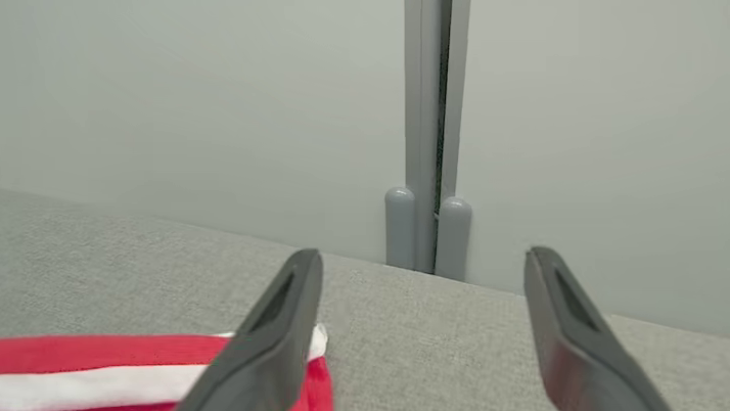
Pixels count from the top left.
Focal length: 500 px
ok so point (333,393) and point (11,289), which one is further away from the camera in this shot
Options: point (333,393) | point (11,289)
Answer:
point (11,289)
Distance of point (372,281) from the lens?
Options: 20cm | 31cm | 13cm
Answer:
31cm
Where along the depth axis is point (625,377), counting from the camera?
Options: 13cm | 7cm
Answer:
7cm
